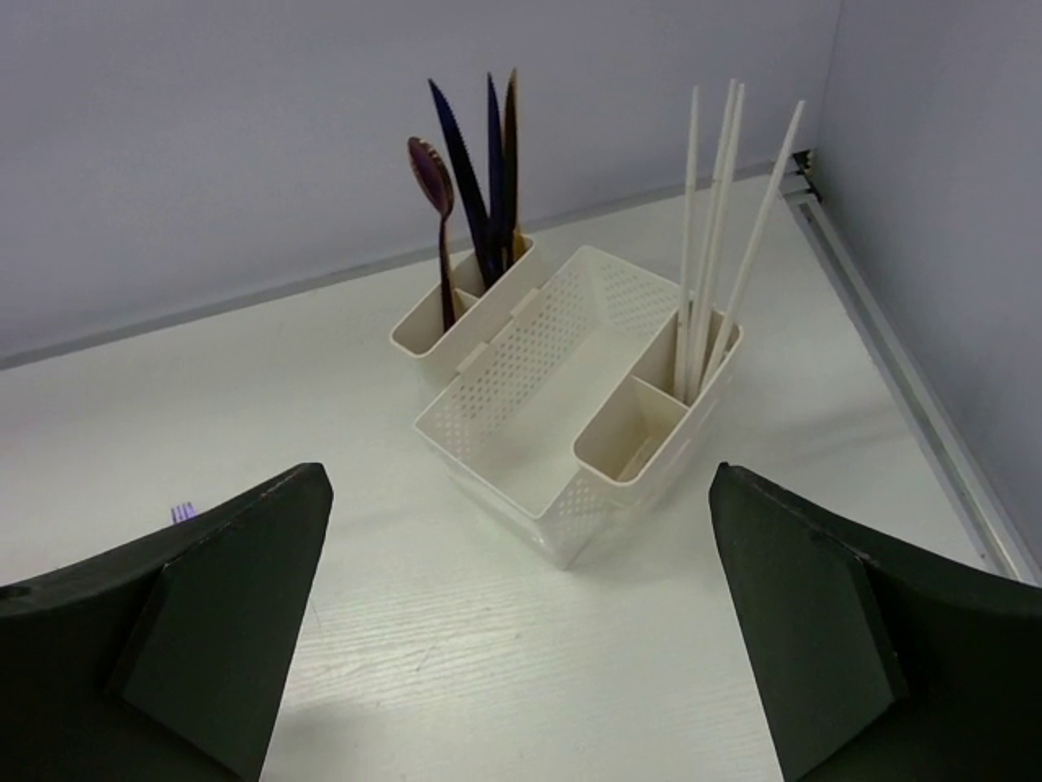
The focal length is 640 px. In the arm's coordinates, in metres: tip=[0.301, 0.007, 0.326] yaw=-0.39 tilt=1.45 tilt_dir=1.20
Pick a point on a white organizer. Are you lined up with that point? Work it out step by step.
White organizer: at (556, 422)
Going straight down, the gripper lands at: (628, 696)
Error right in the picture ≈ -0.039 m
Error up in the picture ≈ 0.209 m
Picture right, in the arm's axes = (cos(yaw), sin(yaw)) = (cos(-0.39), sin(-0.39)) = (0.925, -0.380)
Picture up, in the arm's axes = (-sin(yaw), cos(yaw)) = (0.380, 0.925)
Move = error right × picture right + error up × picture up = -0.039 × (0.925, -0.380) + 0.209 × (0.380, 0.925) = (0.043, 0.208) m
Target = tip + move = (0.301, 0.007) + (0.043, 0.208) = (0.344, 0.215) m
Distance to move = √(0.043² + 0.208²) = 0.212 m
Lined up (within 0.02 m)? 0.212 ≥ 0.02, so no
